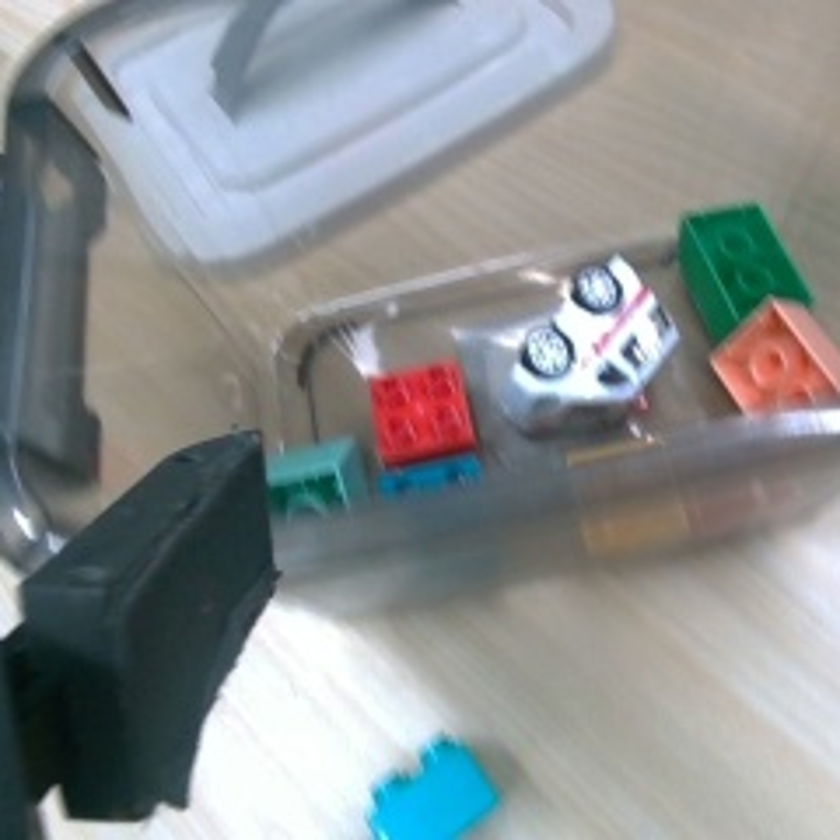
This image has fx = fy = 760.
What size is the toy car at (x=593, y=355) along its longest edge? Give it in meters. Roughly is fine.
0.06
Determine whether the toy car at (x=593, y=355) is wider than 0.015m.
Yes
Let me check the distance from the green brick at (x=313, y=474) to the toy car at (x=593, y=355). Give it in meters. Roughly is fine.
0.10
